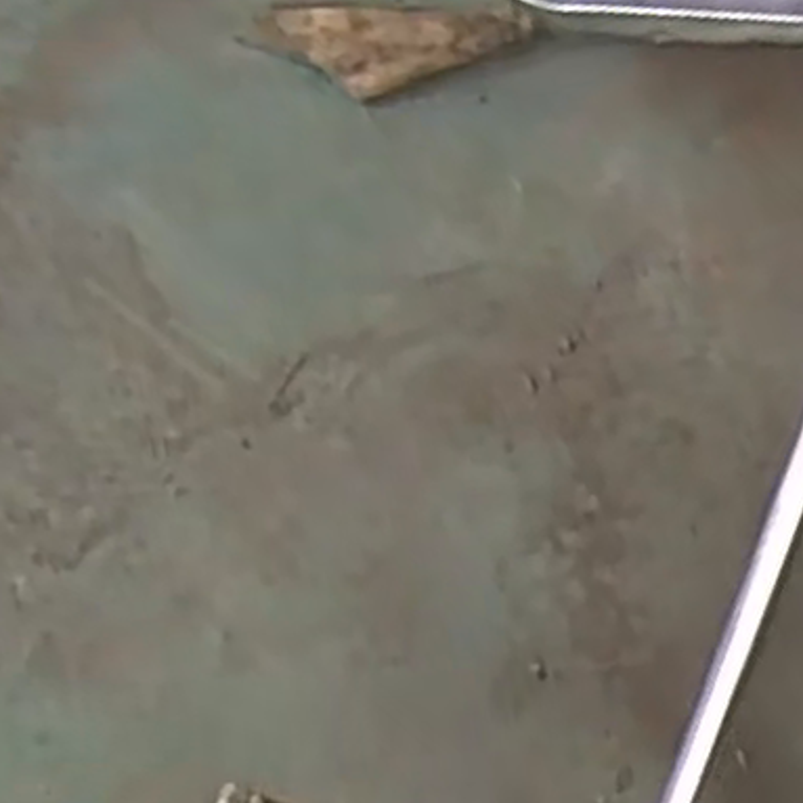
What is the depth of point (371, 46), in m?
0.709
